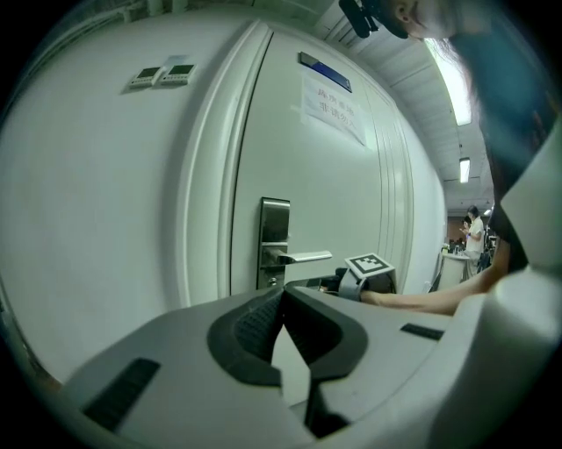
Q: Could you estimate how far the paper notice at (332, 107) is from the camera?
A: 0.368 metres
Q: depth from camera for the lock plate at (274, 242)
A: 0.294 metres
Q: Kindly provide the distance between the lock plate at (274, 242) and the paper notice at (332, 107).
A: 0.507 metres
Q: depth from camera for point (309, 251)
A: 0.343 metres
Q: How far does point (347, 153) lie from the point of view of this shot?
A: 0.393 metres
